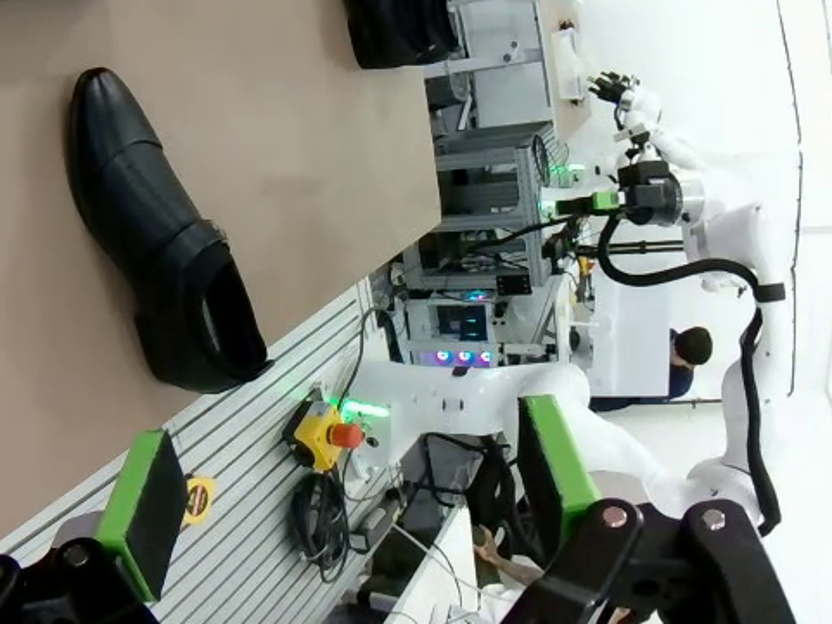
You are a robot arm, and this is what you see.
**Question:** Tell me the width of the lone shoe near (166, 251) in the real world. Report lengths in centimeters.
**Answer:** ~7.7 cm.

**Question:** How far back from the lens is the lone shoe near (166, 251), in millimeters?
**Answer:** ~444 mm.

